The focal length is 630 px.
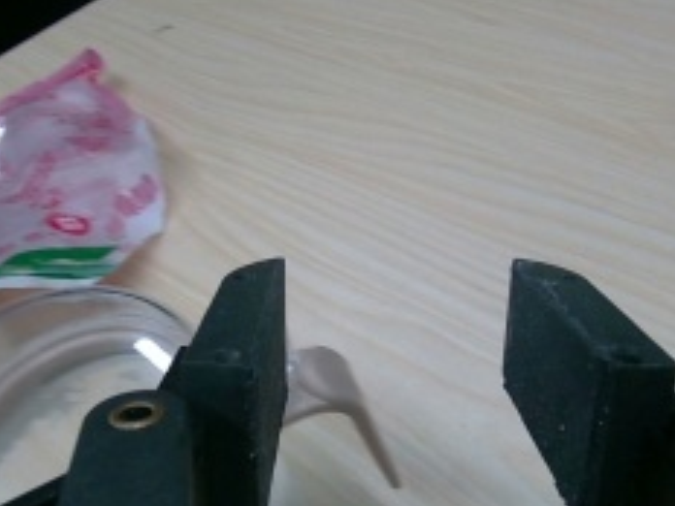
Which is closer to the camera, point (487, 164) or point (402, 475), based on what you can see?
point (402, 475)

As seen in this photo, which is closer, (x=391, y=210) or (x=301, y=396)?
(x=301, y=396)

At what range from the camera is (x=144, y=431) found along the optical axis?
66 millimetres

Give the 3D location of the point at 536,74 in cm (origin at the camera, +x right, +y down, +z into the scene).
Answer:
(11.3, -10.2, 36.1)

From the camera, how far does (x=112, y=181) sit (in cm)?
33.0

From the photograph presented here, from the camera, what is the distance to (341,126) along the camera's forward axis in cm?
36.3

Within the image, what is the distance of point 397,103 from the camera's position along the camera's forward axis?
0.369m

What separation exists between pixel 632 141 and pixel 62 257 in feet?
0.896

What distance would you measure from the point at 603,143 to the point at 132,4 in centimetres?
40.7

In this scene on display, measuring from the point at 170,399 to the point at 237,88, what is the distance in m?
0.365

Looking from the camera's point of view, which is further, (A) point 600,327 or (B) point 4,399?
(B) point 4,399

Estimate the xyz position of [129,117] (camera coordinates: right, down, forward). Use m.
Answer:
(-0.118, -0.077, 0.361)

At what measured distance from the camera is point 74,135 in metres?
0.340

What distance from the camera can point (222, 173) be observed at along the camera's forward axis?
355 millimetres

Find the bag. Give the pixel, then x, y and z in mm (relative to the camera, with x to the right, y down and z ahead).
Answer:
(30, 190), at (-161, -33, 333)

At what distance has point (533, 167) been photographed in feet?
1.019

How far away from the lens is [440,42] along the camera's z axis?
15.93 inches

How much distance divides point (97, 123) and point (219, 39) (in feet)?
0.473
